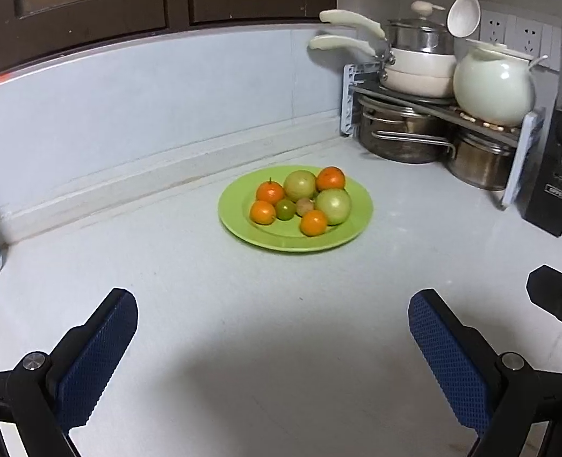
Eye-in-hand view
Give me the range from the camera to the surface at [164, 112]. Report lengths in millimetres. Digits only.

485

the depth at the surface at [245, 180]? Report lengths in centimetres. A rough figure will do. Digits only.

52

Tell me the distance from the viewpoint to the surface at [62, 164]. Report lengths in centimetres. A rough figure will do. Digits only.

42

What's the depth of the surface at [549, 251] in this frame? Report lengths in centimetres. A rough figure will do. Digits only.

38

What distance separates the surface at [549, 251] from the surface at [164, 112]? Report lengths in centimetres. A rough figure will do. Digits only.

65

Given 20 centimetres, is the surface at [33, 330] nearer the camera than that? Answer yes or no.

No

